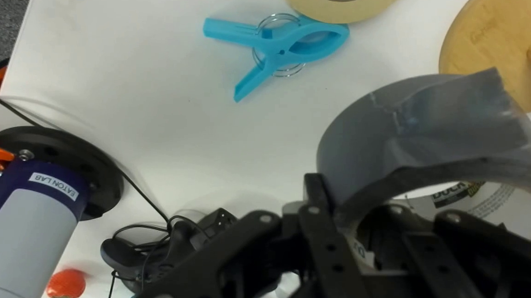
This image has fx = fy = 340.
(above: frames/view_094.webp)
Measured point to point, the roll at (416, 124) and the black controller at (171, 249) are 463 mm apart.
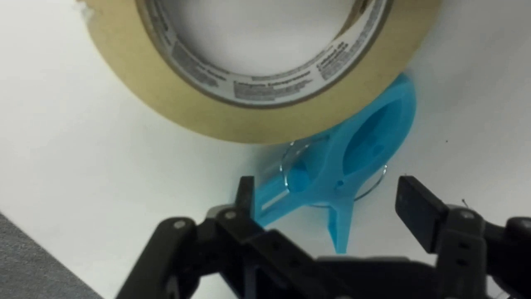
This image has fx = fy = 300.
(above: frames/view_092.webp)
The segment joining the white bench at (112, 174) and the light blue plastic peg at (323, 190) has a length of 114 mm.
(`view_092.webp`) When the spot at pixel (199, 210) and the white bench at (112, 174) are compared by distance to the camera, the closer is the white bench at (112, 174).
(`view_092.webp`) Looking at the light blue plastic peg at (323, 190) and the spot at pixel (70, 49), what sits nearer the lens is the spot at pixel (70, 49).
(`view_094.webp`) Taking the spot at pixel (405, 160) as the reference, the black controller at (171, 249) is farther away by 397 mm.
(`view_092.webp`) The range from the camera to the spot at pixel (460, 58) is 148 mm.
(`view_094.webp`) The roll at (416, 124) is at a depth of 118 mm.
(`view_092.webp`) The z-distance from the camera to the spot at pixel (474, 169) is 203 mm.
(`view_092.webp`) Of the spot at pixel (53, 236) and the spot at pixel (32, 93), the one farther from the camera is the spot at pixel (53, 236).
